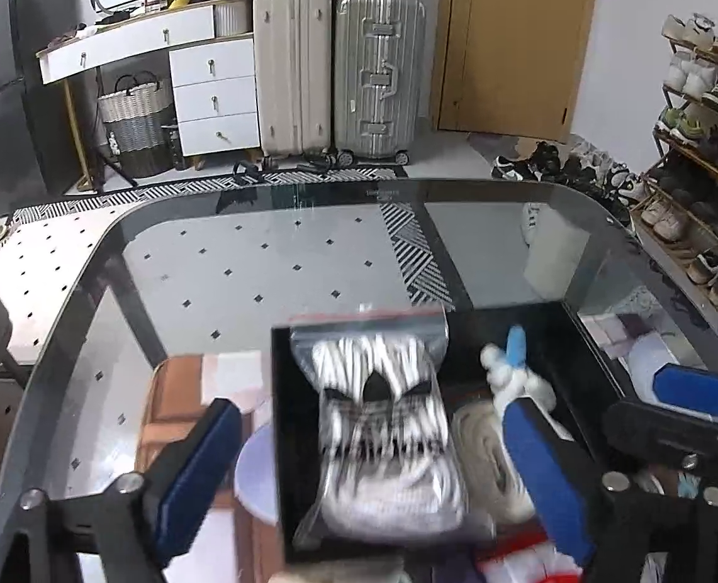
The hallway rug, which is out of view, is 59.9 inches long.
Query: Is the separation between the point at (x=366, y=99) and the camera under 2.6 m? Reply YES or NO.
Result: YES
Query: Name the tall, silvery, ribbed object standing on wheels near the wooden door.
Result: It is a suitcase.
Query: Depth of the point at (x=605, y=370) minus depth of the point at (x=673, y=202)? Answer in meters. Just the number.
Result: -0.982
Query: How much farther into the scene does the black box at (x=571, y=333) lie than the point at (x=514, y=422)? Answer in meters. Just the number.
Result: 0.096
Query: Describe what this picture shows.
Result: A gripper with blue pads reaches over a glass-topped table holding an open black box of small items, in a room with suitcases, white drawers and many shoes.
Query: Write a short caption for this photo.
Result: A robot gripper hovers over an open box on a glass table.
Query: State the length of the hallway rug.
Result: 59.9 inches
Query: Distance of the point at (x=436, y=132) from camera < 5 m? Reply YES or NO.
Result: YES
